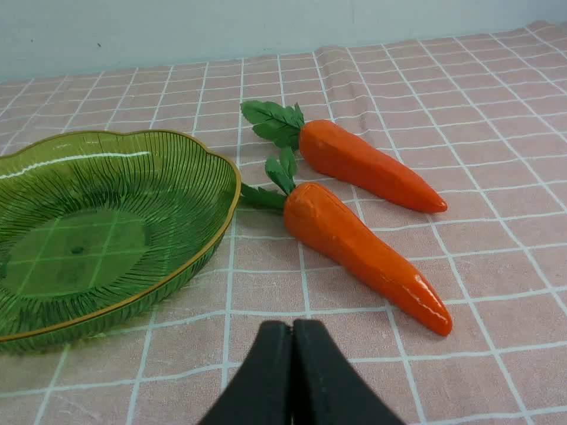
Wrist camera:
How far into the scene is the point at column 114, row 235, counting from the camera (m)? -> 0.414 metres
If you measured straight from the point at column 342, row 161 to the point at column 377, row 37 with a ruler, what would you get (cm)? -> 37.7 centimetres
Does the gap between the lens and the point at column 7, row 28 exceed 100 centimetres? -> no
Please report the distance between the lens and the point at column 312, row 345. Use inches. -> 4.0 inches
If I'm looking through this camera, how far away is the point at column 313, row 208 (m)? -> 0.363 metres
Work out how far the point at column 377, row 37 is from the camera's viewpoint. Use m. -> 0.751 metres
